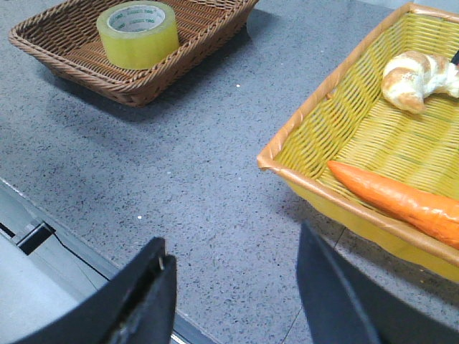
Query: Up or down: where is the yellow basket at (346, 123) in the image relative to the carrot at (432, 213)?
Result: up
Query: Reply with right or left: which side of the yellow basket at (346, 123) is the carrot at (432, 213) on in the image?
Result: right
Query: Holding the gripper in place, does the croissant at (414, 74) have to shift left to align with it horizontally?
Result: yes
